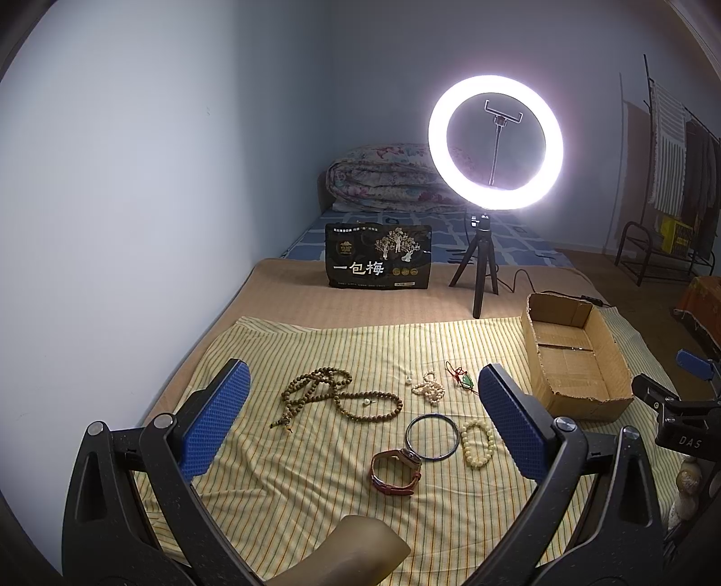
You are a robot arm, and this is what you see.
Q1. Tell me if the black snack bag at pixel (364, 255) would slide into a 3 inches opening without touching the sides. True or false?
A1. false

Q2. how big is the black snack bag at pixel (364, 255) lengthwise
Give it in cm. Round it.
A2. 23 centimeters

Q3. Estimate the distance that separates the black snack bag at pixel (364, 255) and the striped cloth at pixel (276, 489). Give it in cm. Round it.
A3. 49 centimeters

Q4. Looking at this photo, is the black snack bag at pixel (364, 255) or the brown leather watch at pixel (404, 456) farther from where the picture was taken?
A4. the black snack bag

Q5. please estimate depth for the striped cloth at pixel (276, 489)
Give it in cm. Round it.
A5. 24 centimeters

